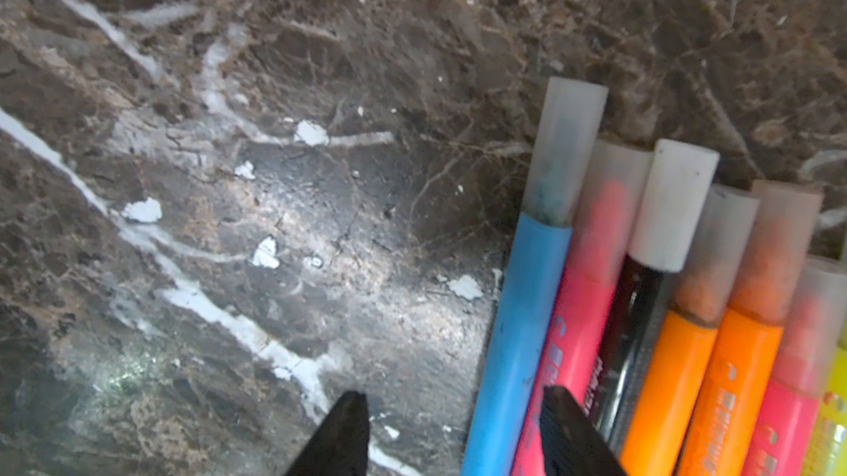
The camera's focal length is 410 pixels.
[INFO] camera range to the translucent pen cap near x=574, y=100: 11.1 cm
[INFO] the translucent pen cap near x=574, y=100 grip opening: 1.6 cm
